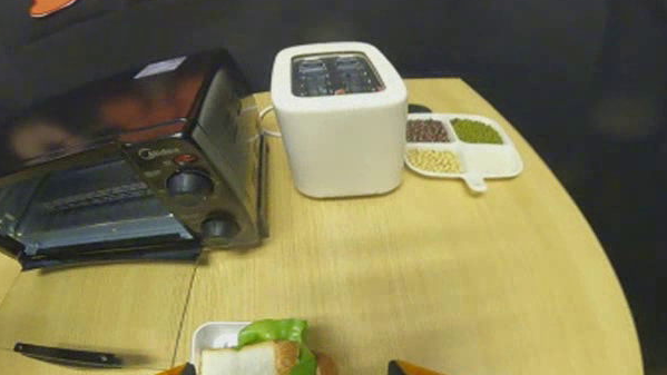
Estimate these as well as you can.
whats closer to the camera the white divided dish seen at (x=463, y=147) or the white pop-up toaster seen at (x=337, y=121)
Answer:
the white pop-up toaster
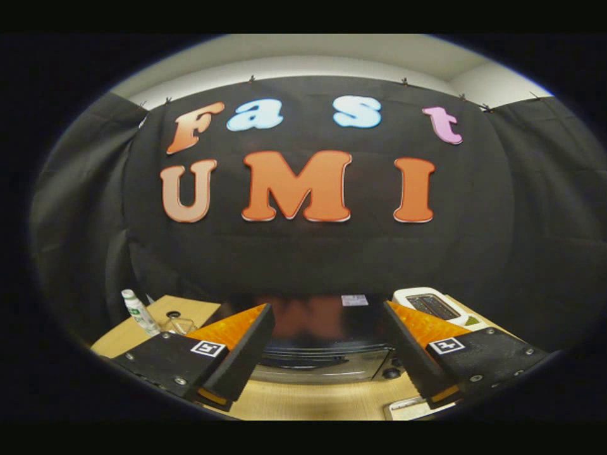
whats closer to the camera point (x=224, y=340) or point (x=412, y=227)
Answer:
point (x=224, y=340)
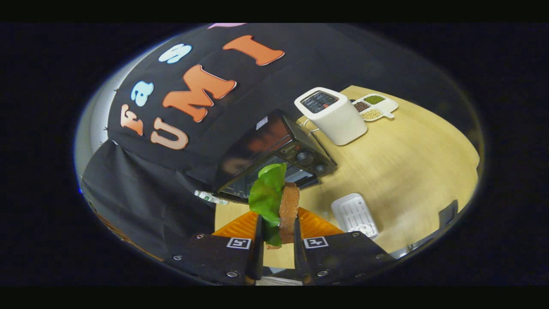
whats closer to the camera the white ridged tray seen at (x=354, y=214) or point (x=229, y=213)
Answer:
the white ridged tray seen at (x=354, y=214)
